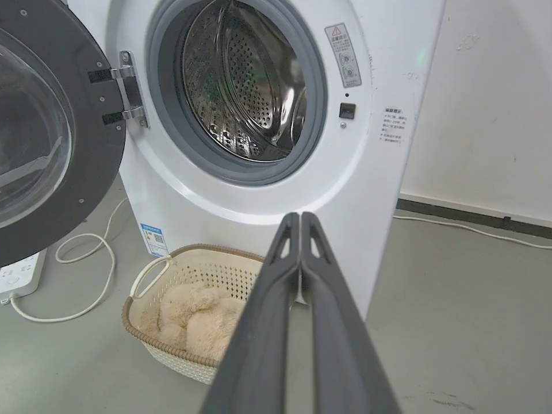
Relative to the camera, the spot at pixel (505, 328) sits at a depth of 0.611 metres.
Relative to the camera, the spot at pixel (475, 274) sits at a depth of 0.746 metres.
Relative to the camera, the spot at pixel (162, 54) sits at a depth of 0.494 metres.
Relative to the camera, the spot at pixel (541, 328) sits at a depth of 0.602 metres.
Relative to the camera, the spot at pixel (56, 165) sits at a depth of 0.467 metres.
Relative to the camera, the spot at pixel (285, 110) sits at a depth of 0.831 metres.
